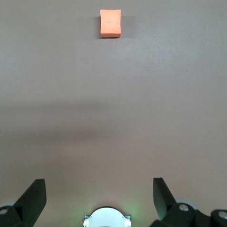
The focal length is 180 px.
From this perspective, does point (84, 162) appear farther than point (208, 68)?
Yes

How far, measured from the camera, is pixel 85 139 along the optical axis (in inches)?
25.42

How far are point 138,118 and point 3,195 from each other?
1.970 feet

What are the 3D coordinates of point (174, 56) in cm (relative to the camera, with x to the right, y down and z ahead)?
(19.3, -18.3, 58.2)

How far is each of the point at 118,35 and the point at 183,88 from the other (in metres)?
0.273

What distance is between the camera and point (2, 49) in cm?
58.4

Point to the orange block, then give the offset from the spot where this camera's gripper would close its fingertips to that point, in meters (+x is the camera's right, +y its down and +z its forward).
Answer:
(111,22), offset (0.006, -0.326, 0.372)

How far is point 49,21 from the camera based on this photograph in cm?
56.5

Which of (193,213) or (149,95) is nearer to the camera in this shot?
(193,213)

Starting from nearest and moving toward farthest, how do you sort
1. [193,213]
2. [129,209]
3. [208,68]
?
[193,213]
[208,68]
[129,209]

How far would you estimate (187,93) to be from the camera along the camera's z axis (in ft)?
1.992

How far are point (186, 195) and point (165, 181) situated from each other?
0.347 feet

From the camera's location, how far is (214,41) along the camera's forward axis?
0.571 meters

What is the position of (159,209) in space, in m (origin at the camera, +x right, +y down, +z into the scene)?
(0.033, 0.068, 0.129)

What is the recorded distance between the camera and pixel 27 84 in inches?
23.91

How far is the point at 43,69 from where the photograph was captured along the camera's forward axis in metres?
0.596

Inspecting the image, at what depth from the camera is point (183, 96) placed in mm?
609

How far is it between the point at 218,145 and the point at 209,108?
14.3cm
